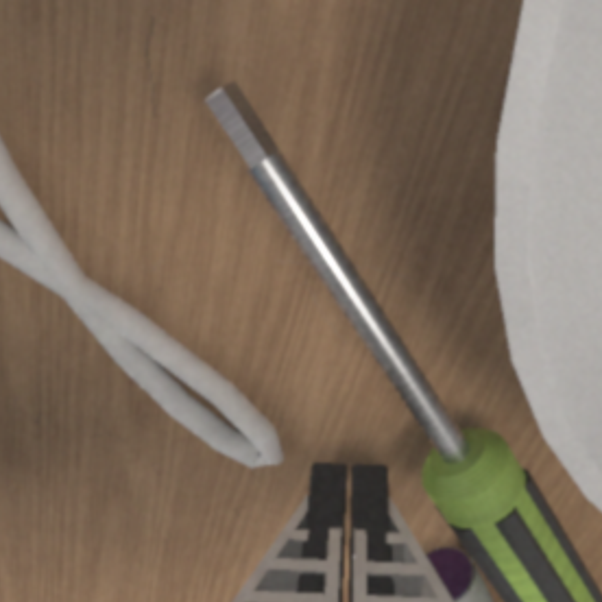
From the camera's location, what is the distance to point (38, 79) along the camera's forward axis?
0.274 ft

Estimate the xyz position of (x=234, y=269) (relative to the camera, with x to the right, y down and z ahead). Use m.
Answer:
(-0.011, -0.005, 0.092)

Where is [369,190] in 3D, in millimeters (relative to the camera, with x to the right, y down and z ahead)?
(11, -17, 83)

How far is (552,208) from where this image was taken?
0.204 ft

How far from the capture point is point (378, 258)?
8.8 cm

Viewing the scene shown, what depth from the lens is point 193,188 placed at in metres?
0.087

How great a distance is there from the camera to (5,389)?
11.0 centimetres

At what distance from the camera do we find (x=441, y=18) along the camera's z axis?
0.238ft

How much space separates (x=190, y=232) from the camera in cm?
9.0

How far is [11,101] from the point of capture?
0.085 meters
